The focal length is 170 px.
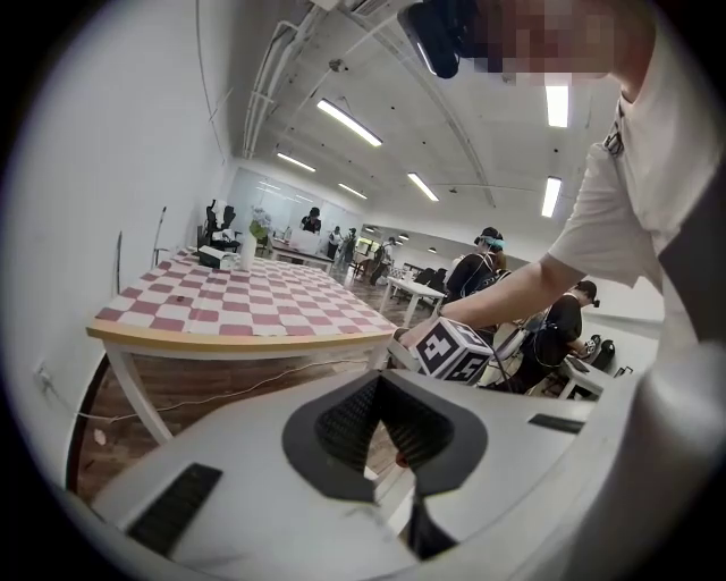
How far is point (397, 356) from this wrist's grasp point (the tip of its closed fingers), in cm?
15.5

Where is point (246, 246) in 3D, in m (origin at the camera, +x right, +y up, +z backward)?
(-0.612, 0.189, -0.728)

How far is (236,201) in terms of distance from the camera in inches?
148.30

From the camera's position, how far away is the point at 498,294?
240 mm

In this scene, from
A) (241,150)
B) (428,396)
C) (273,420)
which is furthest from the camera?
(241,150)

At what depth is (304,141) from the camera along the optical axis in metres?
3.808

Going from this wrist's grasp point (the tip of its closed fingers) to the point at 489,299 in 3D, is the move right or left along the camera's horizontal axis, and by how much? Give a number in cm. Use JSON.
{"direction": "right", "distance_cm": 18.4}

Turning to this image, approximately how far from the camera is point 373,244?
18.118ft

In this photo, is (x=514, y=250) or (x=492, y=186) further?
(x=514, y=250)

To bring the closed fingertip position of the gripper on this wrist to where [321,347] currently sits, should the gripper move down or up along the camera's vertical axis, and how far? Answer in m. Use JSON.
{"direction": "down", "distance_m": 0.131}

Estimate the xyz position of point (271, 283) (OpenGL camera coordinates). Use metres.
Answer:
(-0.456, 0.009, -0.726)

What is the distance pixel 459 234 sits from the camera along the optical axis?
13.781 ft

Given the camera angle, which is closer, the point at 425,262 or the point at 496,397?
the point at 496,397

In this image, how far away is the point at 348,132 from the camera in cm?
306.6

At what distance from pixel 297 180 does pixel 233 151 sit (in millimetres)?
2037

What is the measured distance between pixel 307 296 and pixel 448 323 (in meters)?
0.648

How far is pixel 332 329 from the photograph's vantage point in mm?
545

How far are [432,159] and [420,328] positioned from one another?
419.6cm

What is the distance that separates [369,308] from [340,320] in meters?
0.258

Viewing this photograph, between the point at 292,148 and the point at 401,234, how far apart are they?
13.950ft

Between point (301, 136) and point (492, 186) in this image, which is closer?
point (492, 186)

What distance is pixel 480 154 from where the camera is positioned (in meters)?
2.262

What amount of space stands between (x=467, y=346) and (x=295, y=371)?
1297 mm

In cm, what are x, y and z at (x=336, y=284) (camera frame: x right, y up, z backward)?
(-22.1, 0.5, -109.0)

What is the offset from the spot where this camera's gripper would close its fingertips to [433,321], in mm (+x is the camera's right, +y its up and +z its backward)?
(96, -7, -159)

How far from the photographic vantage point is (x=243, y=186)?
3752 mm

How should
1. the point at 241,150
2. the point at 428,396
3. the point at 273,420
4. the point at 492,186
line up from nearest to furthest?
the point at 273,420
the point at 428,396
the point at 492,186
the point at 241,150
